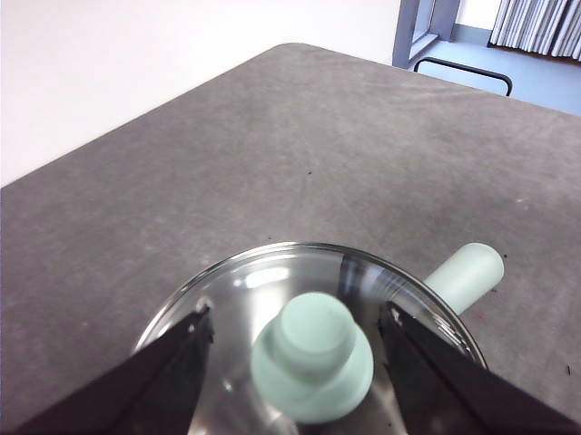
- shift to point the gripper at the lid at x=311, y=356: right by 0.004m; down by 0.028m
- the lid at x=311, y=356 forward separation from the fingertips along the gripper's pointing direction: 0.016m
